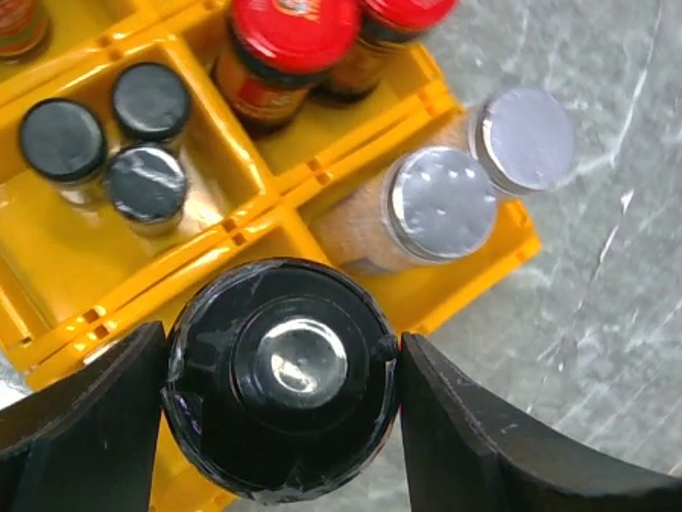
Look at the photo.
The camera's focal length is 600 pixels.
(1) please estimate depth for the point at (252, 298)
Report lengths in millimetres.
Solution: 130 millimetres
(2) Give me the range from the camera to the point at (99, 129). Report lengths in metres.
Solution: 0.288 metres
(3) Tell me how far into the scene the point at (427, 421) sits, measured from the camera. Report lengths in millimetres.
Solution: 107 millimetres
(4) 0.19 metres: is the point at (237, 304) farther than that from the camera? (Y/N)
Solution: N
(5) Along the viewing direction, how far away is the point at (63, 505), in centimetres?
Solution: 7.6 centimetres
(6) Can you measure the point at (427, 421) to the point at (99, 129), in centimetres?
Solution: 24.4 centimetres
